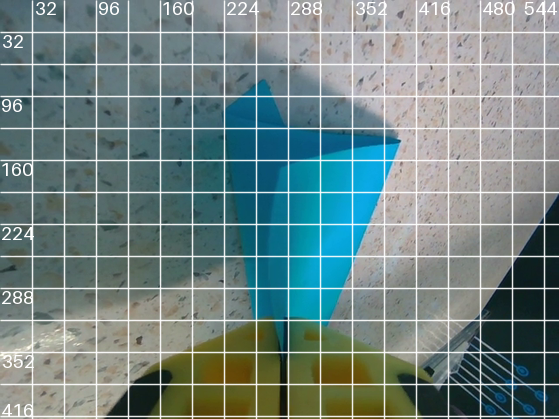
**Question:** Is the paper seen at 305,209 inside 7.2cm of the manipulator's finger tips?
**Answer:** Yep.

